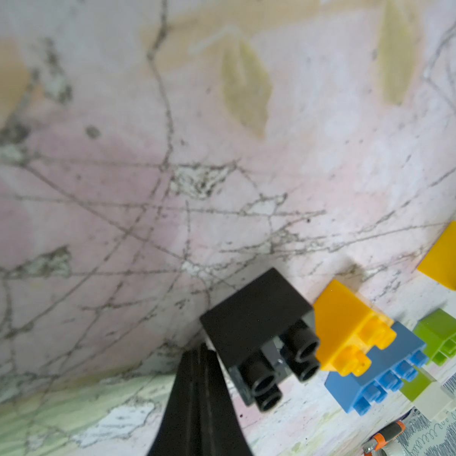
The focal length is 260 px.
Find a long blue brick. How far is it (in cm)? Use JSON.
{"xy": [356, 391], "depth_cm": 15.4}
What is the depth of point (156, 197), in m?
0.06
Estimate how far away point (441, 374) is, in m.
0.45
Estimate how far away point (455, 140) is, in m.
0.10
